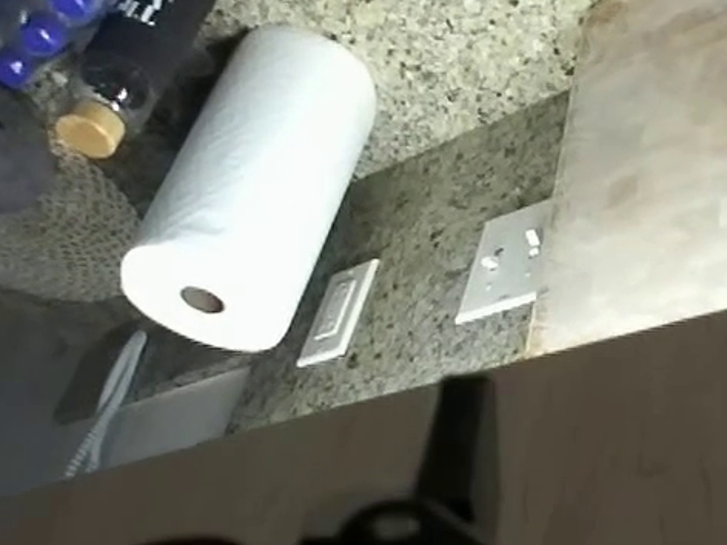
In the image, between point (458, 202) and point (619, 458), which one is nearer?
point (619, 458)

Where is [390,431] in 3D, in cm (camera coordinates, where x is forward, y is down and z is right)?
(43.2, 6.0, 1.1)

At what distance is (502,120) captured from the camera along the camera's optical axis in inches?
45.36

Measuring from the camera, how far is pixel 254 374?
1.241 meters

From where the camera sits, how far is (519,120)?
1.125 meters

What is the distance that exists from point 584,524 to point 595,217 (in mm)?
560

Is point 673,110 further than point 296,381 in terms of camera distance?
No

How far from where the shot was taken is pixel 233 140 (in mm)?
1092

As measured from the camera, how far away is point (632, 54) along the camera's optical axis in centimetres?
92.6

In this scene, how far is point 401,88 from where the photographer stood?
1.180 meters

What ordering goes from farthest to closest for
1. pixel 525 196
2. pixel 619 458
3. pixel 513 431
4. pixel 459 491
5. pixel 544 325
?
pixel 525 196 → pixel 544 325 → pixel 513 431 → pixel 619 458 → pixel 459 491

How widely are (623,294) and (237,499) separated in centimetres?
39.7

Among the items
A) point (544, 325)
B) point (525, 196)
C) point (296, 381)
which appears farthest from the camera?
point (296, 381)

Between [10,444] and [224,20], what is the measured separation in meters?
0.771

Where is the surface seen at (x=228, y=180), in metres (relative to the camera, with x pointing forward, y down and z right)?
(1.062, -0.082, -0.116)

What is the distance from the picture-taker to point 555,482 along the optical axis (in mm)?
346

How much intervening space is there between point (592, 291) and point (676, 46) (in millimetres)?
222

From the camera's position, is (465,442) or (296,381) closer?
(465,442)

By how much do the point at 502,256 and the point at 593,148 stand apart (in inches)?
5.87

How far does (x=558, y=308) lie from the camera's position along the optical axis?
843 mm

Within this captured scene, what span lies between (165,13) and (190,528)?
66.6 cm

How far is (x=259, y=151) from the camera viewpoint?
1.084 meters

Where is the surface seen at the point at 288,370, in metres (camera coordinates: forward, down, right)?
(1.189, 0.100, -0.072)
